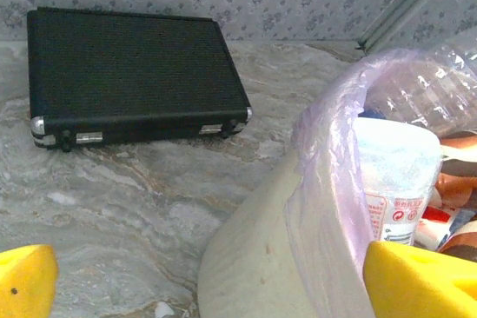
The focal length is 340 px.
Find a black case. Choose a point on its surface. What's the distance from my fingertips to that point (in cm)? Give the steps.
Where the fingertips would meet: at (208, 263), depth ≈ 9.3 cm
Black case: at (129, 78), depth ≈ 46.3 cm
Ahead = object depth - fingertip depth = 46.3 - 9.3 = 37.0 cm
Right of the fingertips ≈ -10.1 cm
Down from the fingertips ≈ -11.2 cm
Total distance = √(ahead² + right² + down²) = √(37.0² + (-10.1)² + (-11.2)²) = 40.0 cm
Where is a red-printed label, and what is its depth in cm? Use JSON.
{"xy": [394, 179], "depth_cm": 17.4}
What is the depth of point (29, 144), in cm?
43.8
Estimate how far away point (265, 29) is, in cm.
70.6
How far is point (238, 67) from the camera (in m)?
0.64
